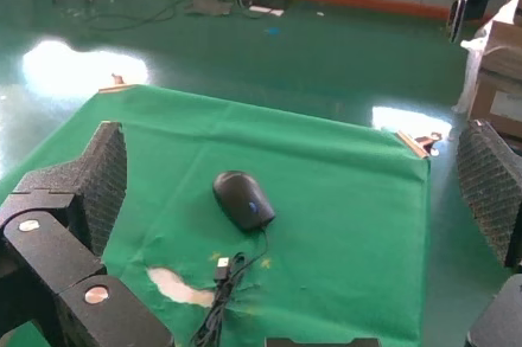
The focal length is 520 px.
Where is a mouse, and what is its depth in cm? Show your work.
Pixel: (243, 199)
Edges: (224, 212), (261, 188)
Apparent size = √((261 − 224)² + (212 − 188)²) = 44 px
True size ≈ 5.8 cm
Distance = focal length × true size / apparent size = 520 × 5.8 / 44 = 68.5 cm
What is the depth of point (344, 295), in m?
0.598
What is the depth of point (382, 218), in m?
0.702
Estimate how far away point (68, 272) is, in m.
0.092
